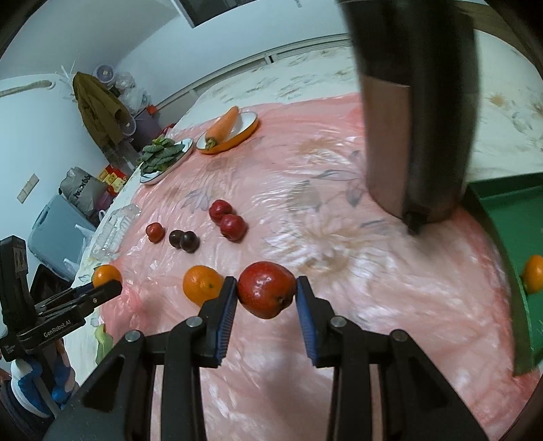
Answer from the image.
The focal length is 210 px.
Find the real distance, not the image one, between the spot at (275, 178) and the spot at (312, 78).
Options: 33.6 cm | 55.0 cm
55.0 cm
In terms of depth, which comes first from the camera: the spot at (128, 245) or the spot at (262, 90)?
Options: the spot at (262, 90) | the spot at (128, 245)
the spot at (128, 245)
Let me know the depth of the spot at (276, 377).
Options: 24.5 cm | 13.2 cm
13.2 cm
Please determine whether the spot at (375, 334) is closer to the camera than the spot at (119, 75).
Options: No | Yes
Yes
